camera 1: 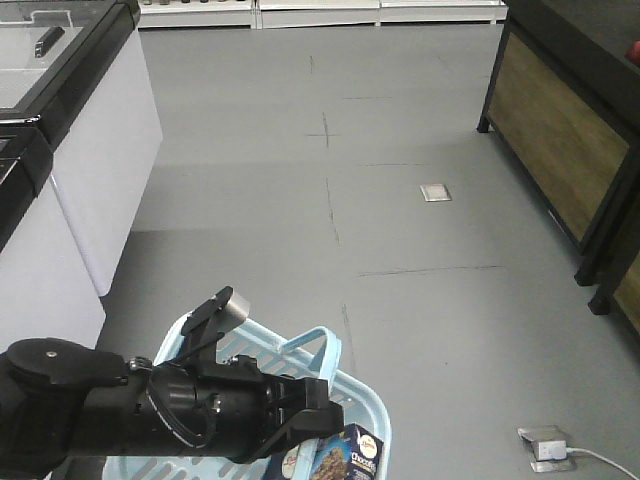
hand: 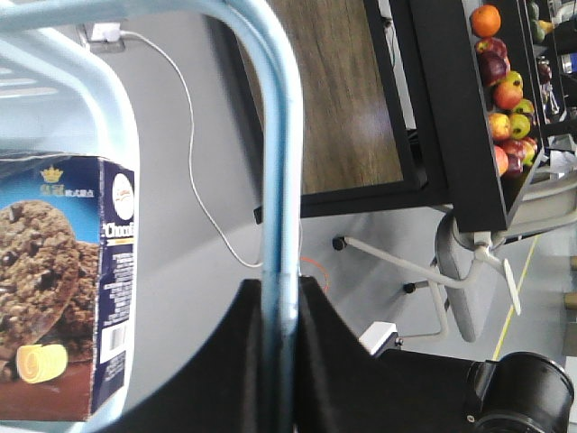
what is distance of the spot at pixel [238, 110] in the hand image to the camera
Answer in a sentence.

The spot at pixel [238, 110] in the hand image sits 57.9 inches from the camera.

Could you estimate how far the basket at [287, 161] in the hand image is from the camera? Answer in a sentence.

The z-distance from the camera to the basket at [287, 161] in the hand image is 4.0 inches.

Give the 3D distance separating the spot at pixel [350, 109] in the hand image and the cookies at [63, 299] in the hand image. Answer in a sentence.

The estimated distance from the cookies at [63, 299] in the hand image to the spot at pixel [350, 109] in the hand image is 47.7 inches.

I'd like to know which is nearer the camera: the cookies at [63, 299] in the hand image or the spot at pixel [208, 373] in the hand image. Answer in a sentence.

Of the two, the cookies at [63, 299] in the hand image and the spot at pixel [208, 373] in the hand image, the one nearest the camera is the spot at pixel [208, 373] in the hand image.

